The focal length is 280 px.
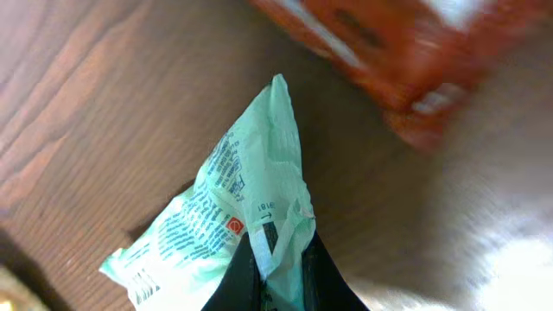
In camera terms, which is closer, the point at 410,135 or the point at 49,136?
the point at 410,135

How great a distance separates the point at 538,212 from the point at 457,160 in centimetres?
2.4

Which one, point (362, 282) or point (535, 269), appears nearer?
point (535, 269)

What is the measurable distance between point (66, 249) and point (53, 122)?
79mm

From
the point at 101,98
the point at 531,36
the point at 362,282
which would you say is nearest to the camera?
the point at 531,36

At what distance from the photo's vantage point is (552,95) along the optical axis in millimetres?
72

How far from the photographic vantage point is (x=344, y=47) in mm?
91

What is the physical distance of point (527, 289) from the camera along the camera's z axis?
7.9cm

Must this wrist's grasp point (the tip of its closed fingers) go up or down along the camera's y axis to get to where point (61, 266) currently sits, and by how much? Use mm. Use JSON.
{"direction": "down", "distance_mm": 37}

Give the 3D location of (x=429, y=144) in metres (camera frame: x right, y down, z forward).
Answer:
(0.047, -0.003, 0.085)

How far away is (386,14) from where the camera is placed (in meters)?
0.085

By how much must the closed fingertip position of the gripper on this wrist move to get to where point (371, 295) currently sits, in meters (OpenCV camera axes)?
(0.035, 0.015, 0.003)

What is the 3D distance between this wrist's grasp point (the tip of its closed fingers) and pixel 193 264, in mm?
39

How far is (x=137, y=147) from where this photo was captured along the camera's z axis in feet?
0.449

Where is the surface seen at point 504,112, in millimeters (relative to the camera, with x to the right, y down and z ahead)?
(63, -11, 76)

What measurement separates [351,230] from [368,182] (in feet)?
0.060

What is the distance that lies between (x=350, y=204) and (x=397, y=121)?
0.032 metres

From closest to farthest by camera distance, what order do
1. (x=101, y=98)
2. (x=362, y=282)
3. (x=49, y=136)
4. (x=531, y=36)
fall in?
(x=531, y=36) < (x=362, y=282) < (x=101, y=98) < (x=49, y=136)

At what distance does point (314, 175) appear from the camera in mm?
101

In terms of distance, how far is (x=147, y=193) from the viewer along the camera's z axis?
0.138 metres

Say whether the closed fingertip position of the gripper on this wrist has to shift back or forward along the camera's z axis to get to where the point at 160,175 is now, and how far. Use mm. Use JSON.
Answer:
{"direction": "forward", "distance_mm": 38}

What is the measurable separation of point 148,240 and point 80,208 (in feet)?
0.216

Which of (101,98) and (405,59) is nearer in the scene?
(405,59)

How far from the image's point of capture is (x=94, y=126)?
14.9 centimetres

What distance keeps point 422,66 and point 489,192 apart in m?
0.041

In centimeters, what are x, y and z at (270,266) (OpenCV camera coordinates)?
(-0.1, 2.8, 7.0)

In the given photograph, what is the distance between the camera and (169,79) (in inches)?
4.85
